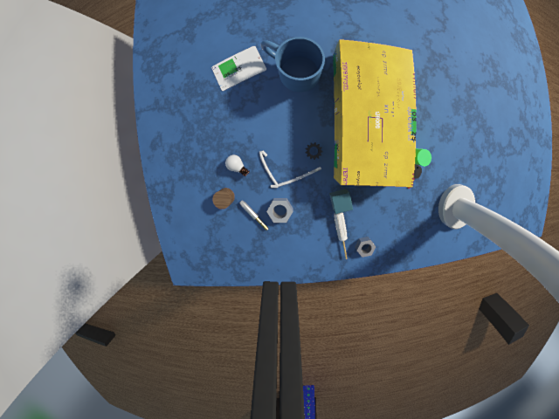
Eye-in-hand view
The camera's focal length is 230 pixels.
the gear at pixel x=319, y=150 camera depth = 0.376 metres
the cylinder at pixel x=224, y=198 distance from lens = 0.389 metres
far object the box at pixel x=374, y=114 vs the block at pixel x=341, y=201 = the block
camera depth of the bulb at pixel x=236, y=165 = 0.375 metres
the nut at pixel x=279, y=216 observed depth = 0.409 metres
straight-line distance the spot at pixel x=53, y=302 to the plug at pixel x=252, y=214 = 0.452 metres
